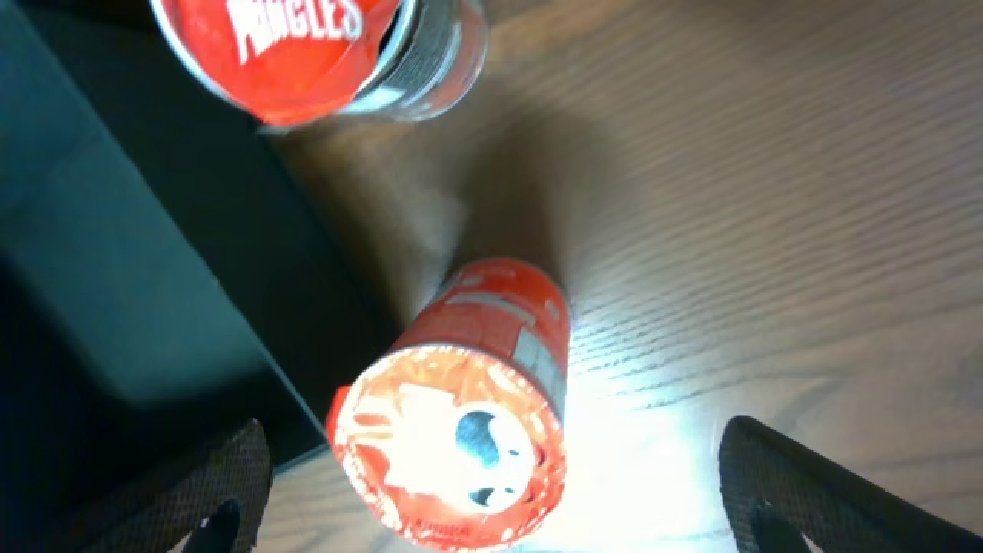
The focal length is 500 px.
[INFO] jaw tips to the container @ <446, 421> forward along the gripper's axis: 4 cm
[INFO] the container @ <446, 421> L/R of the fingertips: left
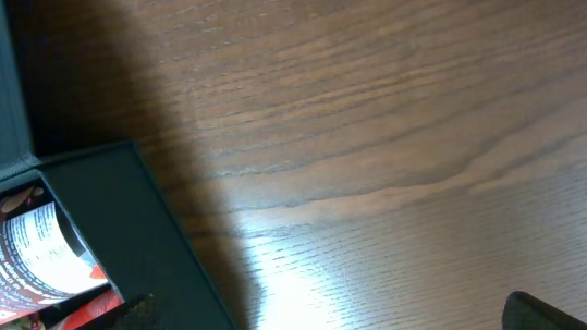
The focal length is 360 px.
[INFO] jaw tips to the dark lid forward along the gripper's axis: 7 cm
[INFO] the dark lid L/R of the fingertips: left
